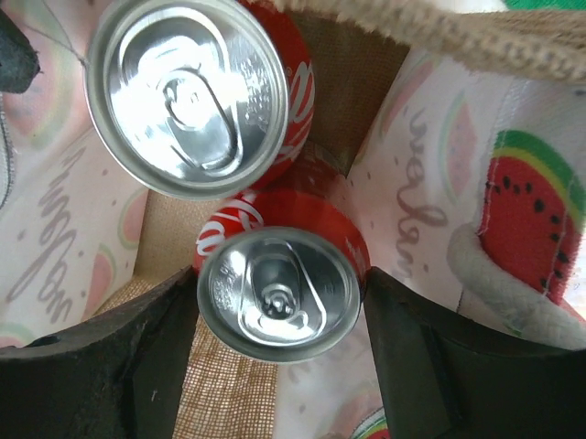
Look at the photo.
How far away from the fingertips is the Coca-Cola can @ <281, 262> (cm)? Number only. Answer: 3.6
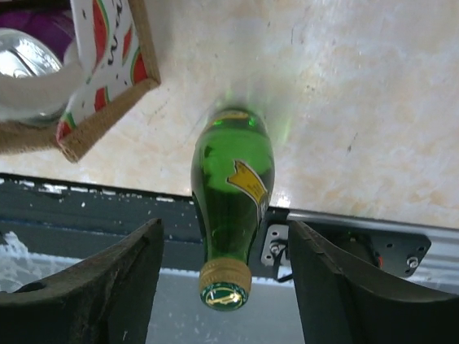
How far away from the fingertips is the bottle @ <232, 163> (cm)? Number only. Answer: 7.6
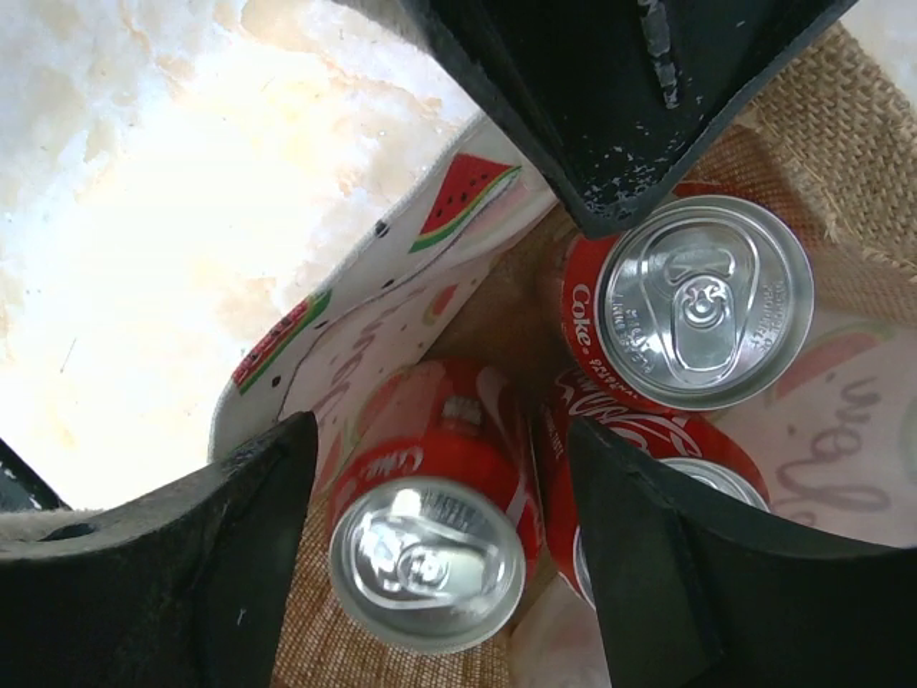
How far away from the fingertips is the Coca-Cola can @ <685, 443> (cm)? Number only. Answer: 6.4
